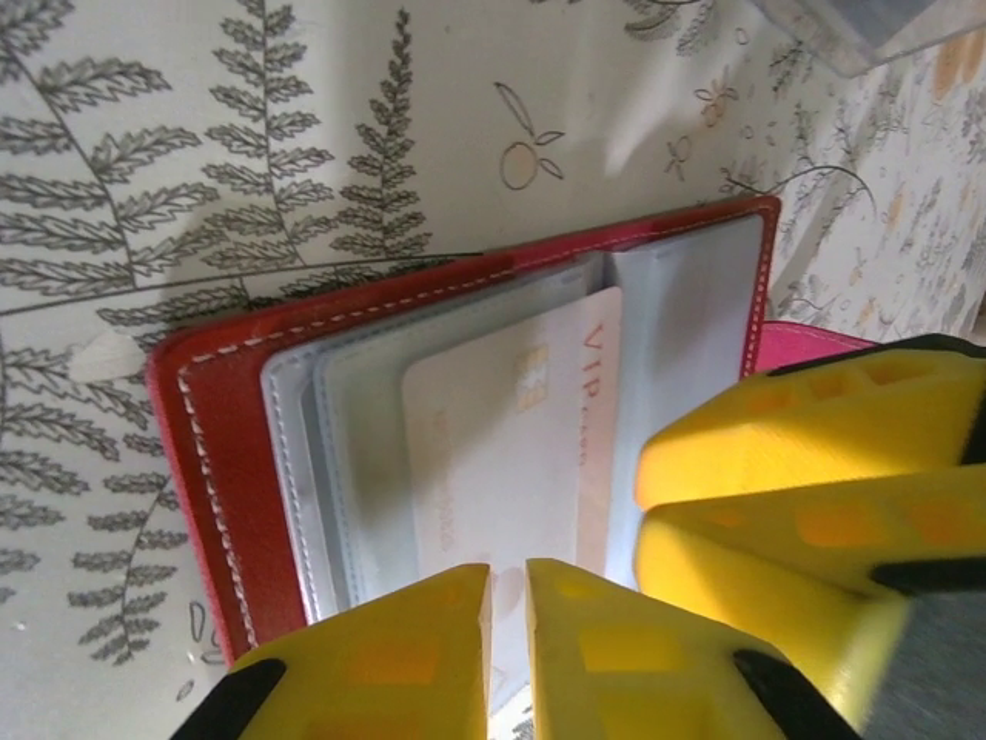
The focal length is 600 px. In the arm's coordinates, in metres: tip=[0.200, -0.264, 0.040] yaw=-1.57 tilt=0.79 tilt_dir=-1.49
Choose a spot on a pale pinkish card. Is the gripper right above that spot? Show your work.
Pale pinkish card: pixel (501, 430)
Going straight down, the gripper lands at: (439, 541)
Offset right in the image ≈ 0.015 m
Offset up in the image ≈ 0.016 m
Image right, in the arm's axes = (cos(yaw), sin(yaw)) = (cos(-1.57), sin(-1.57)) = (0.001, -1.000)
Image up, in the arm's axes = (-sin(yaw), cos(yaw)) = (1.000, 0.001)
Move = offset right × image right + offset up × image up = 0.015 × (0.001, -1.000) + 0.016 × (1.000, 0.001) = (0.016, -0.015) m
New position = tip + move = (0.200, -0.264) + (0.016, -0.015) = (0.216, -0.279) m
Length of the move = √(0.016² + (-0.015)²) = 0.022 m
Lined up (within 0.02 m)? 0.022 ≥ 0.02, so no
